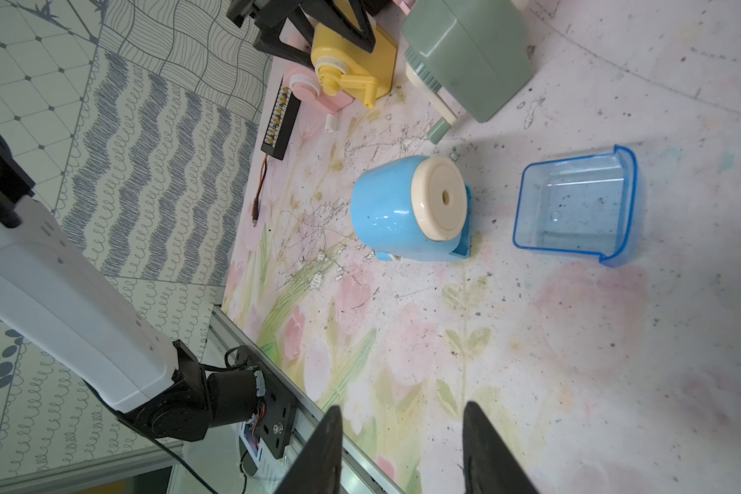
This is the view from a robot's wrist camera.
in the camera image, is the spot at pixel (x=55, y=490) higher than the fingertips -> no
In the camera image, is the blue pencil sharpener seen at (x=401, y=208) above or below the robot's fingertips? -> above
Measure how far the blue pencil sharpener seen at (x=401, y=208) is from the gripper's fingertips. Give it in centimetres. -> 10.9 cm
